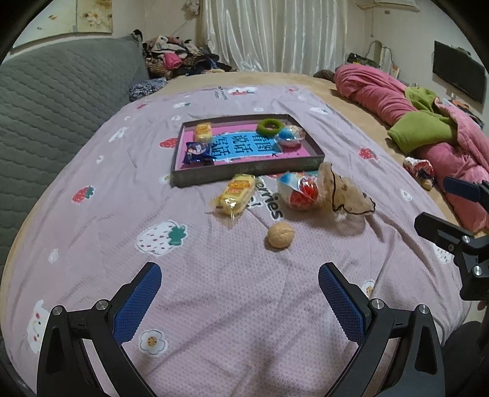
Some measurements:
> After the blue packet at pixel (198, 152) and the walnut at pixel (281, 235) trade places, the walnut at pixel (281, 235) ends up on which side of where it started in the image, right or left?
left
> If a cursor that belongs on the blue packet at pixel (198, 152) sat on the walnut at pixel (281, 235) instead, which way would it be off, right or left?
right
